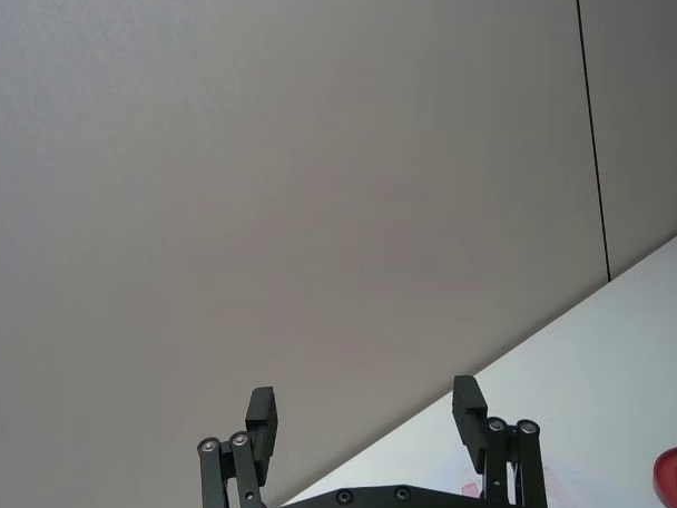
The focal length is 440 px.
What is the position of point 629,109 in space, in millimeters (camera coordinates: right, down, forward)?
(364, -180, 538)

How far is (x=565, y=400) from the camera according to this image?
1.267 ft

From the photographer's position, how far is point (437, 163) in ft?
1.32

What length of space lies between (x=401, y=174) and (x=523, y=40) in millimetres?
204

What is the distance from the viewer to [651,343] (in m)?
0.43

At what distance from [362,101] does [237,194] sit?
12.9cm

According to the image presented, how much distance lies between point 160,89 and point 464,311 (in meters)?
0.34

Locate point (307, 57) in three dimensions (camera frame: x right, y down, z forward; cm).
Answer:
(-2.3, -14.9, 32.9)

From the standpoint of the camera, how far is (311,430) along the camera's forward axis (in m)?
0.37

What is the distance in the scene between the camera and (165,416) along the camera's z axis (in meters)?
0.31

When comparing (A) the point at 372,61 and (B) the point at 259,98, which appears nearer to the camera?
(B) the point at 259,98

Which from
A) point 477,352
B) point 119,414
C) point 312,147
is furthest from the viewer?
point 477,352

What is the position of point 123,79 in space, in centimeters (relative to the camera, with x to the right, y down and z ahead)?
(-13.5, -10.9, 27.2)

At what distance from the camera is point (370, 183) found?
14.56 inches

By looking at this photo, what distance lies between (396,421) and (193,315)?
22.2 centimetres

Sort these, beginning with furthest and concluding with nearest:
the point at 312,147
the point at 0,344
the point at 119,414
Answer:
the point at 312,147
the point at 119,414
the point at 0,344

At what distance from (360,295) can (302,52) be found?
199mm

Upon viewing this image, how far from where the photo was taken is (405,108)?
0.38 m

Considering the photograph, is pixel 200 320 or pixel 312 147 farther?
pixel 312 147

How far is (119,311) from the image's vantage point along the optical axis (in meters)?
0.29

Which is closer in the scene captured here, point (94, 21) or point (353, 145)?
point (94, 21)

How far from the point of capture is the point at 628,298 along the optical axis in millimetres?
512

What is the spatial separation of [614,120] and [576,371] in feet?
1.03
